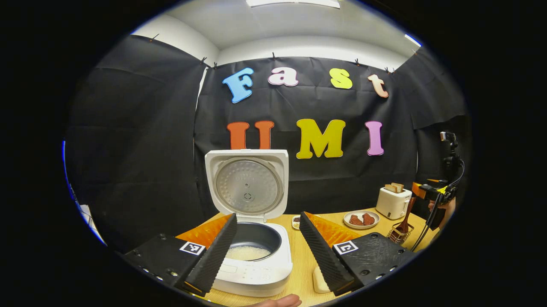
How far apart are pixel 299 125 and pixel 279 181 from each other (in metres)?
0.584

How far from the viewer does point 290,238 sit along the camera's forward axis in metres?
0.462

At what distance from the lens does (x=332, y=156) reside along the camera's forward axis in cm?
83.1

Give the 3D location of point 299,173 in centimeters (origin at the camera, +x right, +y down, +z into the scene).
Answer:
(17.1, 12.8, 85.6)

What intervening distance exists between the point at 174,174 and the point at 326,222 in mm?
912

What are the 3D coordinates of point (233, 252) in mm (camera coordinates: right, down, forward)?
(-126, 359, 324)

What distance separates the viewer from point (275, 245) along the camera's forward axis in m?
0.308

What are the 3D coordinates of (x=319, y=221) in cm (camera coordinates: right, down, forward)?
(4.6, 7.5, 11.6)

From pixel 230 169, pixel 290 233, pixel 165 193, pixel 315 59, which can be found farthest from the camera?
pixel 315 59

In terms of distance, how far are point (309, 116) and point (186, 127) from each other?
84.1 cm

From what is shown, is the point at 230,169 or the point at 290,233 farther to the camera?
the point at 290,233

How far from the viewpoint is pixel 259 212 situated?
15.17 inches

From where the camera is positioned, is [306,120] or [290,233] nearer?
[290,233]

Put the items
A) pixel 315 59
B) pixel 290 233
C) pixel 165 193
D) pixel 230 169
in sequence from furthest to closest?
pixel 315 59
pixel 165 193
pixel 290 233
pixel 230 169

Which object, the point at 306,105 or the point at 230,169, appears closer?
the point at 230,169

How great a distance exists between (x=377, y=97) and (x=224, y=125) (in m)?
1.192

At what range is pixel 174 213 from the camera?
65.7 centimetres

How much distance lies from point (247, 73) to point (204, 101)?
420 millimetres

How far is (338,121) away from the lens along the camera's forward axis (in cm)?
80.6

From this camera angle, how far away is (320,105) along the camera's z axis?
81.5 cm

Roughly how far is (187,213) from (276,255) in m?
0.848

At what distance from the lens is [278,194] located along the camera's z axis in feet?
1.210

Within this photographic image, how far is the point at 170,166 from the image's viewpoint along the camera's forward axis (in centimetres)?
68.7
